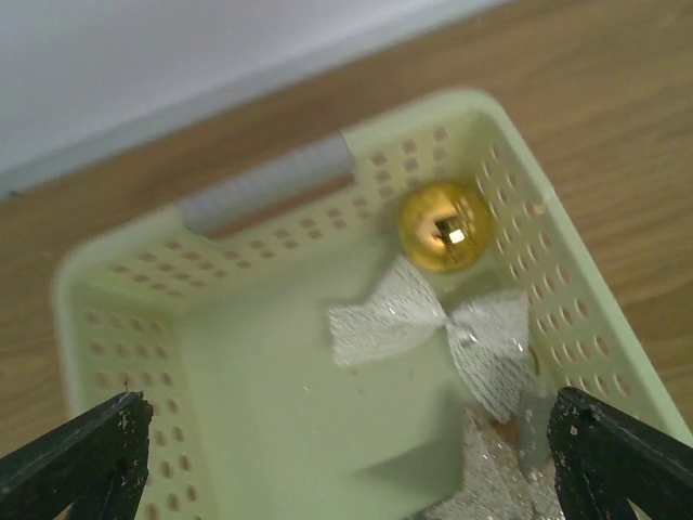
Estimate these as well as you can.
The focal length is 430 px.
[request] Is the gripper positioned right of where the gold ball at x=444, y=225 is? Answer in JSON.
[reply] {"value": false}
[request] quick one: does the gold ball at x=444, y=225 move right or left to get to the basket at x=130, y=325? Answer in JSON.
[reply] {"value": "left"}
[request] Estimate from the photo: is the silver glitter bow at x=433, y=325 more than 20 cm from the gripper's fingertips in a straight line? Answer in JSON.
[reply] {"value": false}
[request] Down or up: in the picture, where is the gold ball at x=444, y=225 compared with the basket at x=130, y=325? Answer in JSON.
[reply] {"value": "up"}
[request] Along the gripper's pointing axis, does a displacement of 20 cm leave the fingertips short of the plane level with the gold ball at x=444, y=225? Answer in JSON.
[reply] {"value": false}
